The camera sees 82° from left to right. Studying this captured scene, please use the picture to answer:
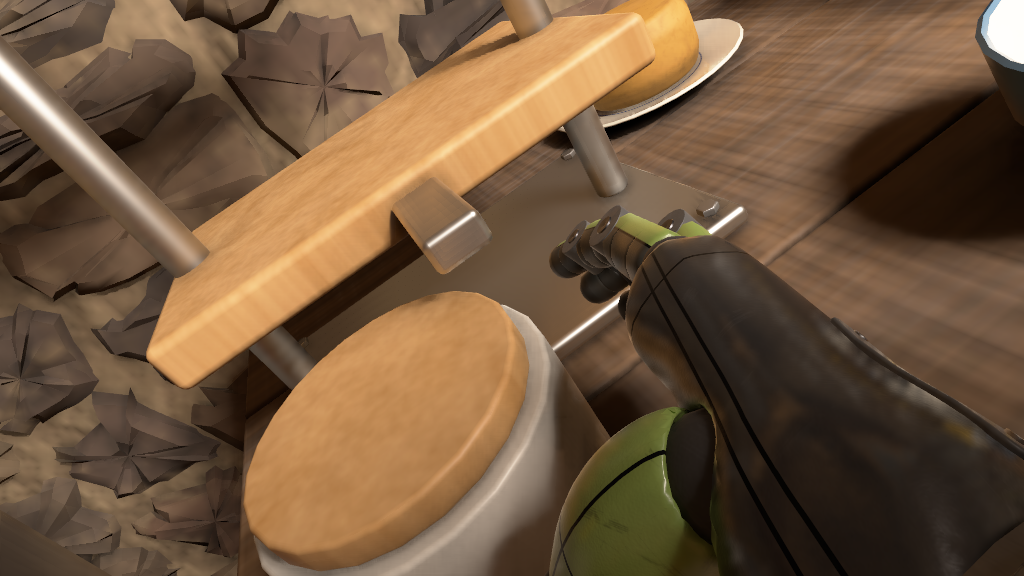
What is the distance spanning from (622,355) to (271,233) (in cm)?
17.9

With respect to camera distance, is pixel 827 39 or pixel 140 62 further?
pixel 140 62

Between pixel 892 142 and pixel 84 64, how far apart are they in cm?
59.6

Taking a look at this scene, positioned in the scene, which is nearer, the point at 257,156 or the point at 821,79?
the point at 821,79

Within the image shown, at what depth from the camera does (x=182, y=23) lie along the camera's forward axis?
1.670ft

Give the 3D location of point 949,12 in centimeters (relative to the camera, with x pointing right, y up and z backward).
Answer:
(27.8, 17.5, -37.7)

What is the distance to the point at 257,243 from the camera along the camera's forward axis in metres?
0.284

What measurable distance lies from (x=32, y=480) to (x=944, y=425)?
0.777 metres

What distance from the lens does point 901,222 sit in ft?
0.869

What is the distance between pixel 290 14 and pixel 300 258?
0.386 meters

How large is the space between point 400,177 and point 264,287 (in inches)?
2.87

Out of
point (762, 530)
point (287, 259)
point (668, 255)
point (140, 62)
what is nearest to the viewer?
point (762, 530)

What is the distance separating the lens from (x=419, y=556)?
0.152m

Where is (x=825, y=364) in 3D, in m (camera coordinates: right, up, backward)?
(0.046, -0.011, -0.088)

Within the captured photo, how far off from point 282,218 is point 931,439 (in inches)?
11.20

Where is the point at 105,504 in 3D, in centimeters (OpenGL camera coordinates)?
(-43.8, -23.3, -63.9)

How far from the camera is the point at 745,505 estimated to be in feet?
0.256

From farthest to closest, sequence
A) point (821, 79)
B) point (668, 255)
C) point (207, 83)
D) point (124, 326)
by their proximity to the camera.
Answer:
1. point (124, 326)
2. point (207, 83)
3. point (821, 79)
4. point (668, 255)

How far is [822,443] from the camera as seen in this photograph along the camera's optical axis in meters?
0.075

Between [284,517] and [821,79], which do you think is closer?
[284,517]

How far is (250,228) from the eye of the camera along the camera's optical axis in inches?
12.38

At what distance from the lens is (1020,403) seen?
185 mm

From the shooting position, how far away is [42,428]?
58.8cm
